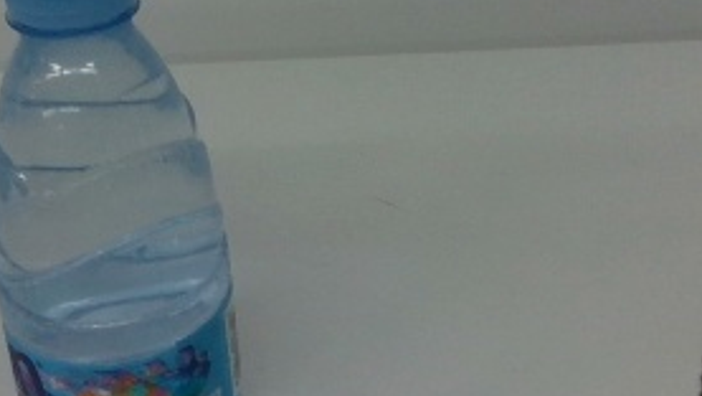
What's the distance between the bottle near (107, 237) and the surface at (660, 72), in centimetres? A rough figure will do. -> 36
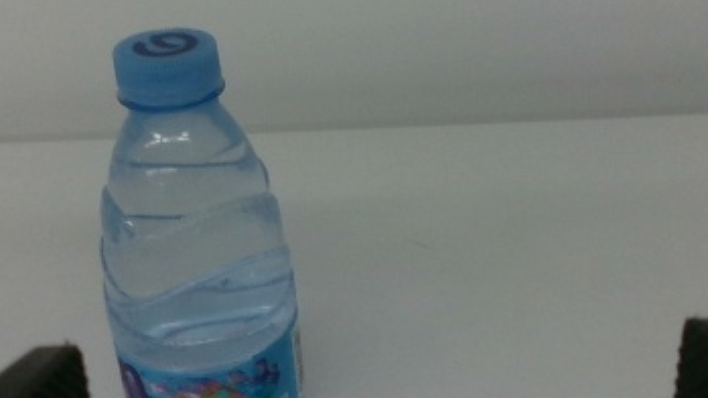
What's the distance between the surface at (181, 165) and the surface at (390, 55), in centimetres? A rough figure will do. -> 36
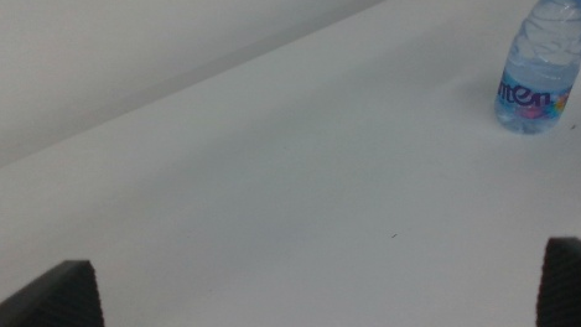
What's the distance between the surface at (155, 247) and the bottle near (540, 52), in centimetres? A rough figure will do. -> 38
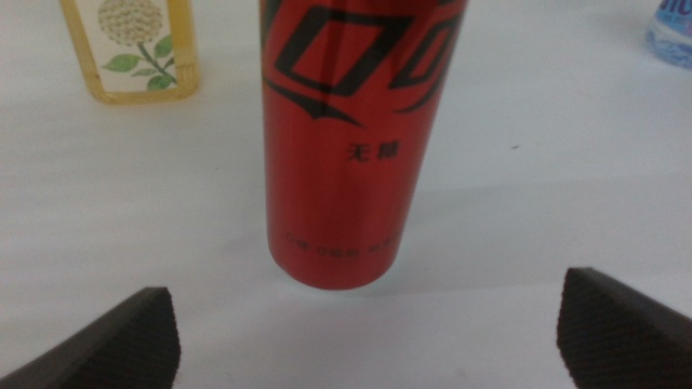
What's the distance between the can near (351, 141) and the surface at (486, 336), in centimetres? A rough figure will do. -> 11
